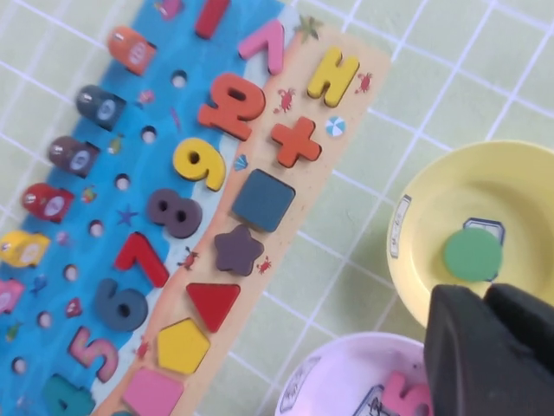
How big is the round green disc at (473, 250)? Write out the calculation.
True span ≈ 3.4 cm
Endpoints: (473, 228), (473, 281)
Apparent span = 281 − 228 = 53 px
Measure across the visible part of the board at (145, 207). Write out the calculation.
True span ≈ 18.9 cm
Endpoints: (49, 153), (270, 277)
Apparent span = √((270 − 49)² + (277 − 153)²) = 253 px
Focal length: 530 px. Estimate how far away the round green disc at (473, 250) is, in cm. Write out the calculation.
Depth = focal length × true span / apparent span = 530 × 3.4 / 53 = 34.0 cm
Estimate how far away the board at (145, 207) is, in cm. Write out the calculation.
Depth = focal length × true span / apparent span = 530 × 18.9 / 253 = 39.6 cm
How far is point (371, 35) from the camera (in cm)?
37.9
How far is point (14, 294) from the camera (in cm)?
40.6
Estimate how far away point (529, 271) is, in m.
0.34
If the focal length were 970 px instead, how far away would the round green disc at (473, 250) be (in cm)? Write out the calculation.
Depth = focal length × true span / apparent span = 970 × 3.4 / 53 = 62.2 cm
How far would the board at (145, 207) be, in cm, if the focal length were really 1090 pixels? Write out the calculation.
Depth = focal length × true span / apparent span = 1090 × 18.9 / 253 = 81.4 cm
